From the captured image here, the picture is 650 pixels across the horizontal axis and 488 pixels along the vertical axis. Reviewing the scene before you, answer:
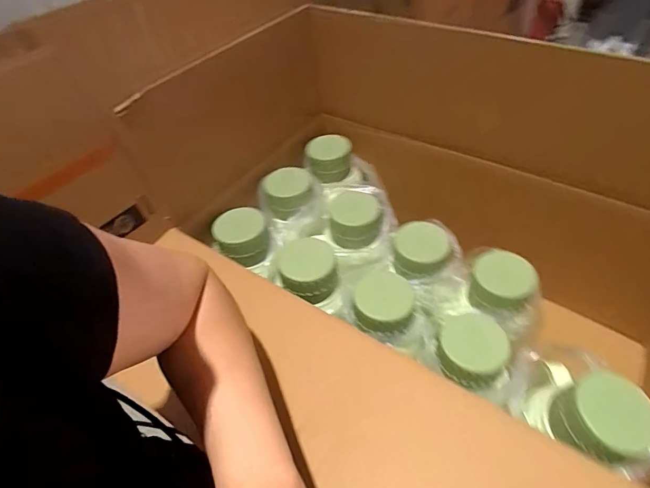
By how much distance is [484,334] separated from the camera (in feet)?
1.707

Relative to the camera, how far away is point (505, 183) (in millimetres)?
849

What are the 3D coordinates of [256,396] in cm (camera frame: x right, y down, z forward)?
(-5.8, 12.9, 34.0)

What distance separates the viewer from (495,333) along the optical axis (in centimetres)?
52.1

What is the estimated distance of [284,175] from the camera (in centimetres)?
79.4

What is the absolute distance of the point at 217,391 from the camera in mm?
331

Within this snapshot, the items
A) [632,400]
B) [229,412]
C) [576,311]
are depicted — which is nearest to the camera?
[229,412]

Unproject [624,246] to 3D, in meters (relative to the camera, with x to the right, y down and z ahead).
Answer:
(0.584, 0.006, 0.750)

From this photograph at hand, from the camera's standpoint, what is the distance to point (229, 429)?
318 millimetres

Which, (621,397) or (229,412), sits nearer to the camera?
(229,412)

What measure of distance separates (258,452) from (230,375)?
0.067 m

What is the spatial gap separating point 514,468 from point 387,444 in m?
0.128

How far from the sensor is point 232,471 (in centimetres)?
29.9

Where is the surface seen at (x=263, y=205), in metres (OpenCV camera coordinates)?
(-0.116, -0.073, 0.759)

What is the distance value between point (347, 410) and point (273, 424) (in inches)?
6.01

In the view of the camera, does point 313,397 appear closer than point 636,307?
Yes

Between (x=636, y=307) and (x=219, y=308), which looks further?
(x=636, y=307)

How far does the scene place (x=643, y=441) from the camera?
15.68 inches

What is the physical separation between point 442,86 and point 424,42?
0.340 ft

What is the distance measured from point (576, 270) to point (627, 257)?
108 mm

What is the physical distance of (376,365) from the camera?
479 mm

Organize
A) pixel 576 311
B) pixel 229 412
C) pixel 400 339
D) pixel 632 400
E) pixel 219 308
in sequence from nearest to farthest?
pixel 229 412 < pixel 219 308 < pixel 632 400 < pixel 400 339 < pixel 576 311

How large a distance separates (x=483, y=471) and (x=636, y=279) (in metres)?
0.602
